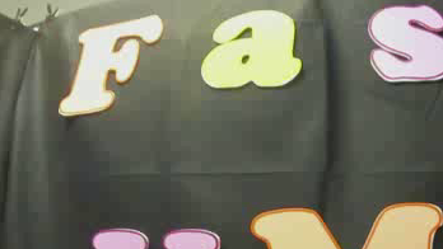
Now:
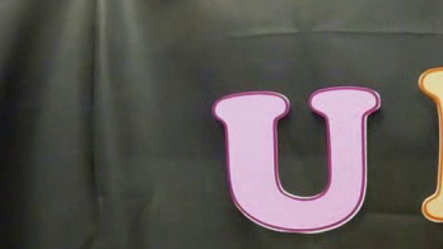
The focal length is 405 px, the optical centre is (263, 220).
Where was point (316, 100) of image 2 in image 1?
[168, 241]
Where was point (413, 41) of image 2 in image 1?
[255, 181]
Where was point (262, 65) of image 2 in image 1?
[130, 204]
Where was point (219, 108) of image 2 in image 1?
[96, 241]
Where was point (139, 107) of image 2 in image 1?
[37, 229]
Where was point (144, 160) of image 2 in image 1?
out of view
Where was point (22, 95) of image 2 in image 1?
out of view
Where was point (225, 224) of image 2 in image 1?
out of view
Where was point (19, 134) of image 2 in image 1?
out of view
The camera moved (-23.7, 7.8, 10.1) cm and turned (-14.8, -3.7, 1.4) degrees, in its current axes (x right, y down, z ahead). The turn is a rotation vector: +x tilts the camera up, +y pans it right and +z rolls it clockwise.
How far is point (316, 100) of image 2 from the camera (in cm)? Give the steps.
In image 1: (168, 241)
Lens distortion: too large to triangulate
Estimated depth: about 70.2 cm
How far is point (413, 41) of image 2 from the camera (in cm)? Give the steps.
In image 1: (255, 181)
Lens distortion: too large to triangulate
Estimated depth: about 63.9 cm
